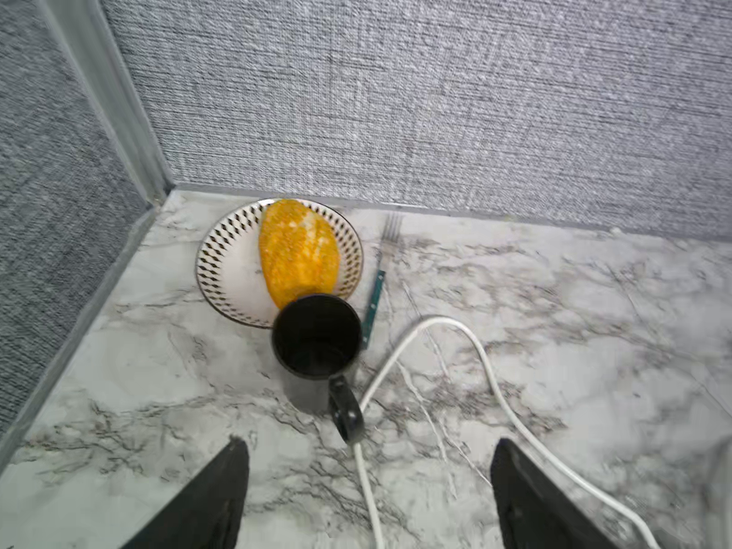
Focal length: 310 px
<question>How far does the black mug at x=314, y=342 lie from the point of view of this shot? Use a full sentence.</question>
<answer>The camera sees the black mug at x=314, y=342 at a depth of 341 millimeters.</answer>
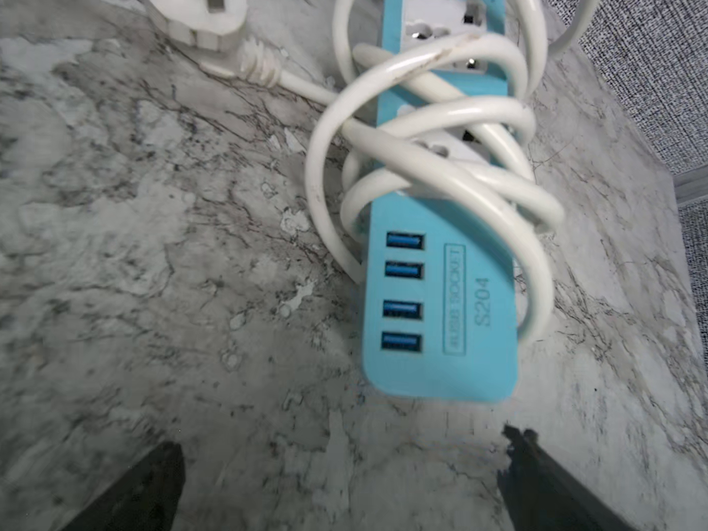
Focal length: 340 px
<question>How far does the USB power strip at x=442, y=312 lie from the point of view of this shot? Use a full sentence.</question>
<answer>The camera sees the USB power strip at x=442, y=312 at a depth of 108 millimeters.</answer>
